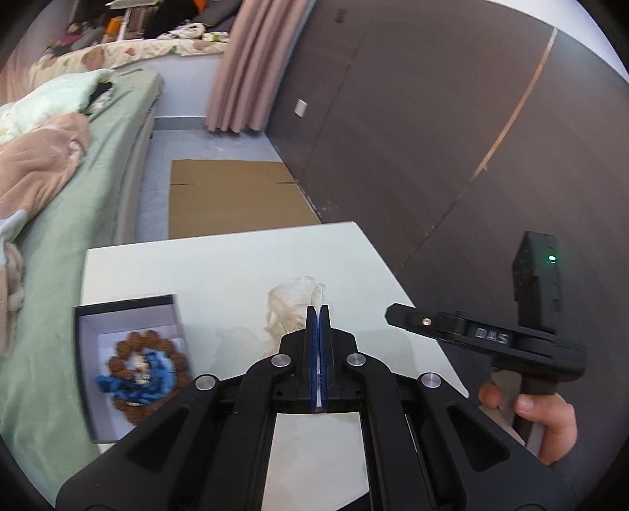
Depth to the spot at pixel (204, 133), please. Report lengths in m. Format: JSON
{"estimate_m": 1.397}
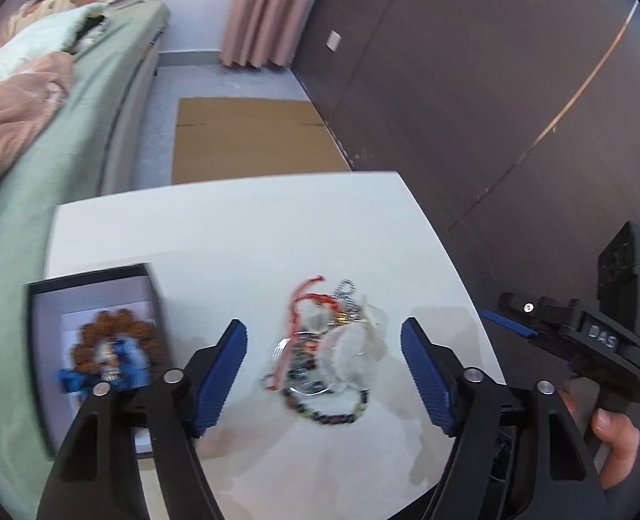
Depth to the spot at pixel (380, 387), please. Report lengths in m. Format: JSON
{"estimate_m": 0.216}
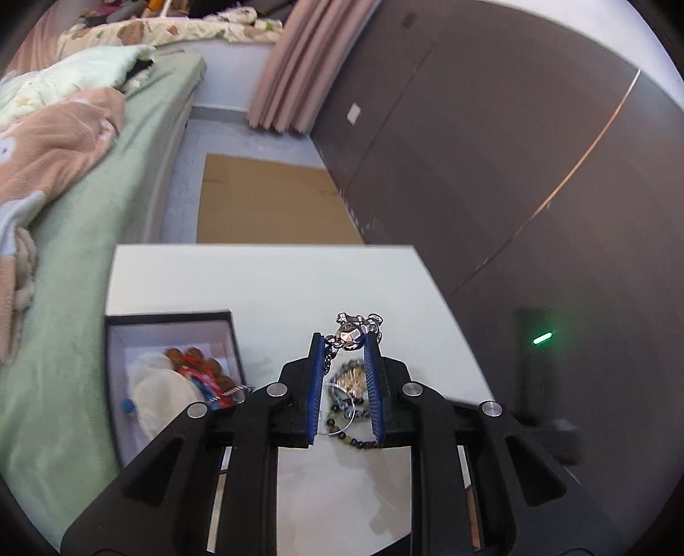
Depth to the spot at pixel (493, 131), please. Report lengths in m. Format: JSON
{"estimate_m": 0.604}
